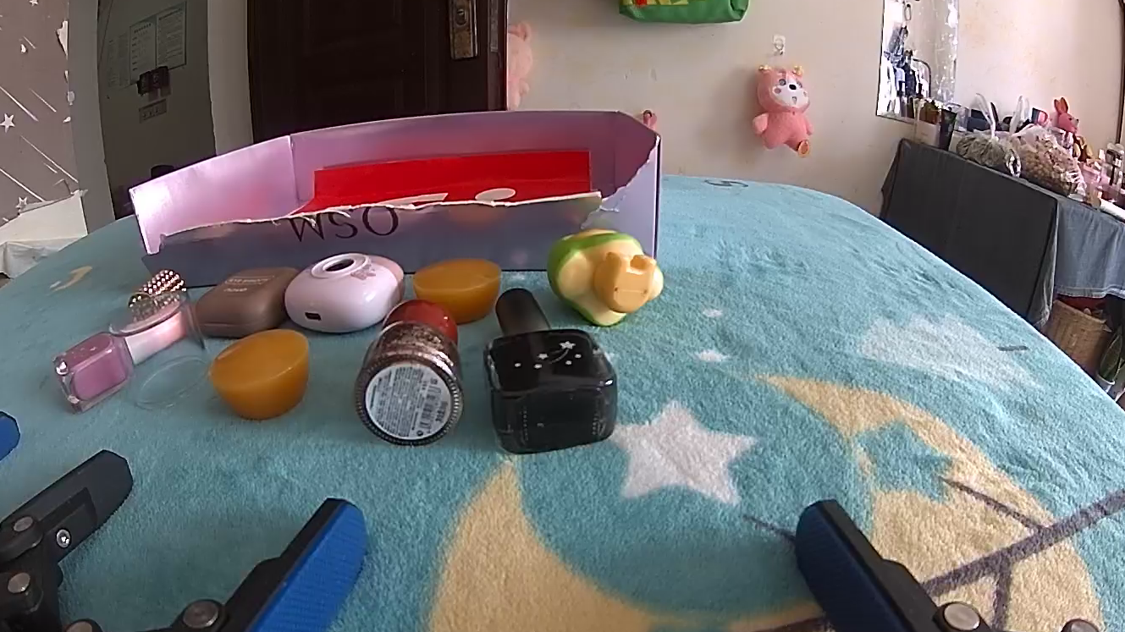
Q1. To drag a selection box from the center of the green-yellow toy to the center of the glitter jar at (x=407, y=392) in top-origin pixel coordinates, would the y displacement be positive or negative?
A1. positive

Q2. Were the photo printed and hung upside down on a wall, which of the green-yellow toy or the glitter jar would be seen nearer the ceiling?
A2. the glitter jar

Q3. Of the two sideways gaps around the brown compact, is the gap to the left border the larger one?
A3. no

